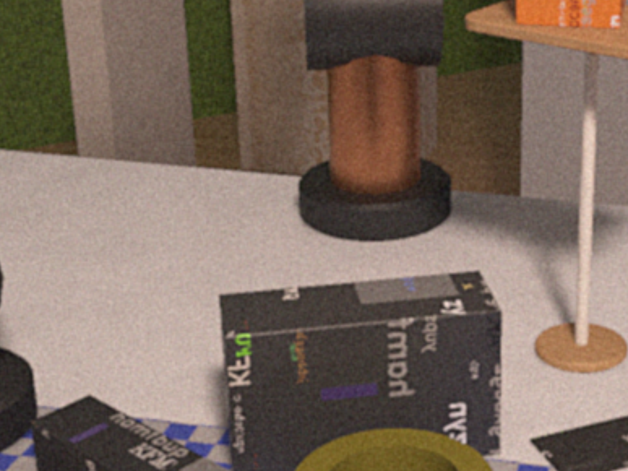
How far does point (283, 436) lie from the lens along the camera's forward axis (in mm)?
837

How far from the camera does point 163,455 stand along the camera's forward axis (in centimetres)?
81.0

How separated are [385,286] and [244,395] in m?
0.11

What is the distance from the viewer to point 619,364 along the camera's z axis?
96.3cm

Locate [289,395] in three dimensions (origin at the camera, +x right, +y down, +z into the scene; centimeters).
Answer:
(-1.4, 9.6, 82.7)

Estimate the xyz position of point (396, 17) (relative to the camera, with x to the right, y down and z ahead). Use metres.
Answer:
(0.068, -0.180, 1.118)

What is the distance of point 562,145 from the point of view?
9.032 ft

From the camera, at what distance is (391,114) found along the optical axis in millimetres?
1166

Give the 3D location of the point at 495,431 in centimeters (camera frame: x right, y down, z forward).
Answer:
(11.4, 12.3, 85.5)

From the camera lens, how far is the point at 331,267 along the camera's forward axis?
1.14m

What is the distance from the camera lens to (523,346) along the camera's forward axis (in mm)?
995

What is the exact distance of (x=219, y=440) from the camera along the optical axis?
2.939 feet

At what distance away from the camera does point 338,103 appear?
1174 millimetres
